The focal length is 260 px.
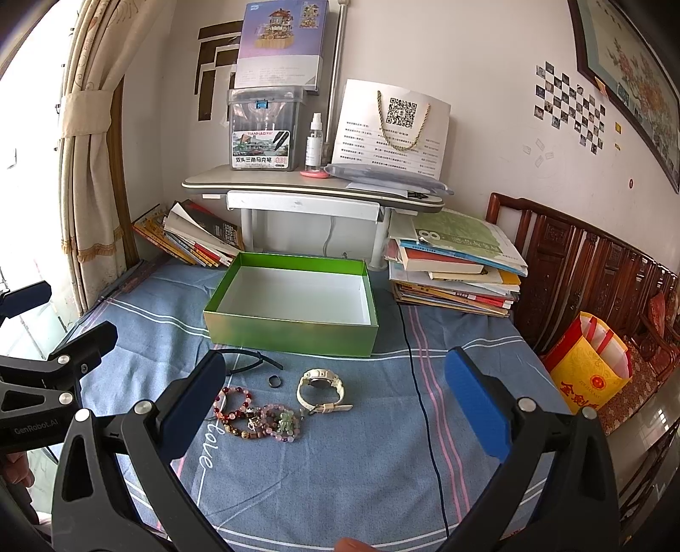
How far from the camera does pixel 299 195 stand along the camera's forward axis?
387 mm

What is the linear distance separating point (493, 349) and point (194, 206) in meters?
0.80

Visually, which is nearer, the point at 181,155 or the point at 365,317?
the point at 365,317

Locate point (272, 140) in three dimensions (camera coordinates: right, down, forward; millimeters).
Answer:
(-125, -268, 457)

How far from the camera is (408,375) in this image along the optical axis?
395 mm

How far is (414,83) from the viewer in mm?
505

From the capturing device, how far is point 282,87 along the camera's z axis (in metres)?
0.40

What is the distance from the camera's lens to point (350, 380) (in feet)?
1.24

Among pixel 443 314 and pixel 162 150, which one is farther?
pixel 162 150

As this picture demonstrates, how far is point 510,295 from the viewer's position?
48.7 centimetres

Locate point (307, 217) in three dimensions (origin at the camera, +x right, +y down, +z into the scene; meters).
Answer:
(-0.079, -0.161, 0.699)

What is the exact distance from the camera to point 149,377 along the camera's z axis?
31.7 centimetres

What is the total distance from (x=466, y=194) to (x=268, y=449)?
740 millimetres

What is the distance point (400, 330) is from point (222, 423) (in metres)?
0.35

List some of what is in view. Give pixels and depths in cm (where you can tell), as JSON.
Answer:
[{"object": "white watch", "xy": [319, 389], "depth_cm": 36.1}, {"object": "black cable", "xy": [425, 407]}, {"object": "wooden bench", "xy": [595, 263]}, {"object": "open green box", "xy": [293, 301], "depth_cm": 52.5}, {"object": "yellow bag", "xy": [586, 364]}, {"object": "small dark ring", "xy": [274, 381]}]

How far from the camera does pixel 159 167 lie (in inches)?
23.48

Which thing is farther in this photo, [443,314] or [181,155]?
[181,155]

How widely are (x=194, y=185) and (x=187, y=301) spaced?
0.799ft
